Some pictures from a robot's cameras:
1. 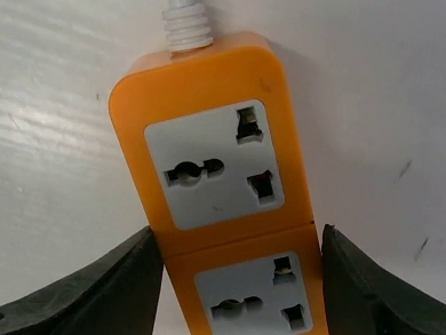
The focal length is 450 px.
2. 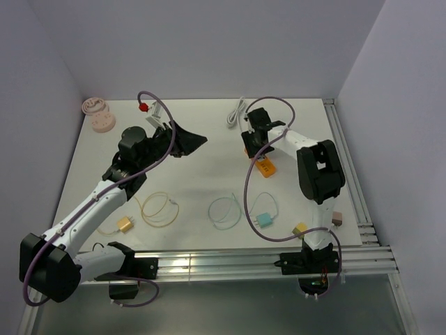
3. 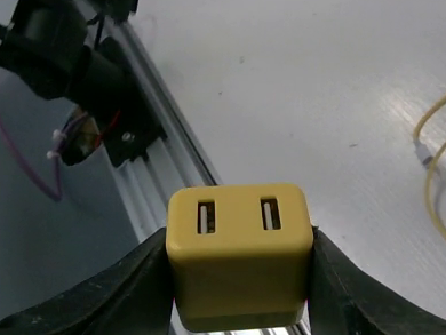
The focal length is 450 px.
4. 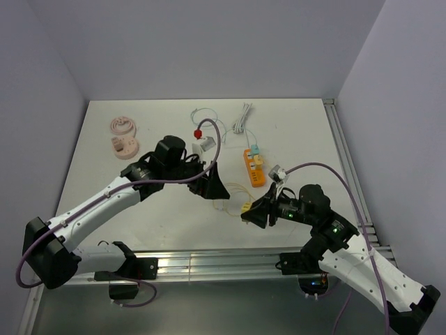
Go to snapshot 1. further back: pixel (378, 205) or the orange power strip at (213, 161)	Pixel (378, 205)
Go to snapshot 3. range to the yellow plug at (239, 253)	11.8 cm
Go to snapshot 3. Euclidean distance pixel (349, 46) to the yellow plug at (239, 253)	31.6 cm
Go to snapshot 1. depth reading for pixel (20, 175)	16.1 cm
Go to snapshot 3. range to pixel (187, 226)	12.4 cm
